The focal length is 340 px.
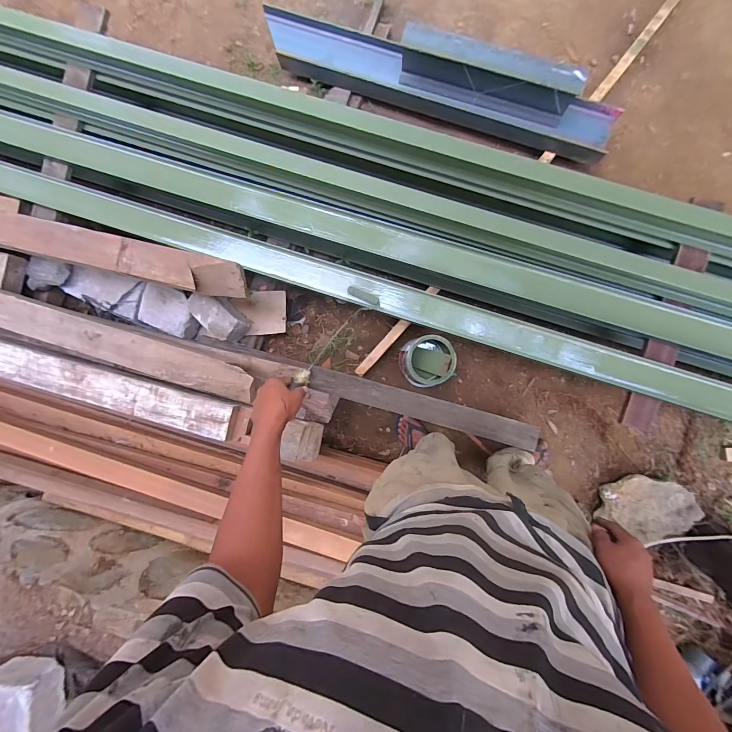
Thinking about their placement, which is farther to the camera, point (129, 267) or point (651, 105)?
point (651, 105)

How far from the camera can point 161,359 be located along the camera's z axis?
3.217 ft

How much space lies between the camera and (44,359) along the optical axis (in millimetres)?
1020

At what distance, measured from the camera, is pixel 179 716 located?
173mm

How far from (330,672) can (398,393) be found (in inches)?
41.65

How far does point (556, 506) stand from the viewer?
0.622 m

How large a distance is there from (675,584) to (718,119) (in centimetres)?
170.5

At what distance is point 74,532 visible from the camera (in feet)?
3.760

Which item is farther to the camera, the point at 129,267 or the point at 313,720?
the point at 129,267

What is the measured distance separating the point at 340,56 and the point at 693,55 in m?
1.303

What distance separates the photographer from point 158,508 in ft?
3.897

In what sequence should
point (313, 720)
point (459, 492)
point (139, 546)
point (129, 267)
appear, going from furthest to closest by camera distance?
point (139, 546)
point (129, 267)
point (459, 492)
point (313, 720)

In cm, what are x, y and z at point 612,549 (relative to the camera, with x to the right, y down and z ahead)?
(39.0, 29.0, 53.7)

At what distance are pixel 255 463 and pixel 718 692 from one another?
1864 mm

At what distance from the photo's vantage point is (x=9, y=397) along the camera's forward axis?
1.278 metres

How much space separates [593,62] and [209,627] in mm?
1900

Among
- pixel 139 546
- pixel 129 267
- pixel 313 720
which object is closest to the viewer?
pixel 313 720

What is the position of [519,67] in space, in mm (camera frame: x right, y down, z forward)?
(474, -919, 1047)

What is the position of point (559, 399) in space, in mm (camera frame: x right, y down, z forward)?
(732, 125, 1288)

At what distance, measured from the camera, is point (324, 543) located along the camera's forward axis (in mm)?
1044

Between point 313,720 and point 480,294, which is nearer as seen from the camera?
point 313,720

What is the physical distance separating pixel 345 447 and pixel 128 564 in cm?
79.5

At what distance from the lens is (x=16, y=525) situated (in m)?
1.098
